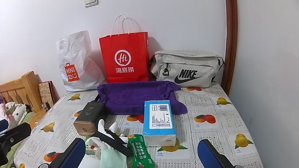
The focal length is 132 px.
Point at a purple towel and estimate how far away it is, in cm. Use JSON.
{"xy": [136, 97], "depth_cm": 59.9}
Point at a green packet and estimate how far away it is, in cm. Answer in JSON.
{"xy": [141, 155], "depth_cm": 33.7}
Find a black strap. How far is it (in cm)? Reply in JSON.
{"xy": [115, 142], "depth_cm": 31.9}
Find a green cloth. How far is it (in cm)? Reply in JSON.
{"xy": [113, 160], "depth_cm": 29.4}
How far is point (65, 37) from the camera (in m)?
0.52
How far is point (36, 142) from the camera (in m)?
0.38
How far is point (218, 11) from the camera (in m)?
0.53
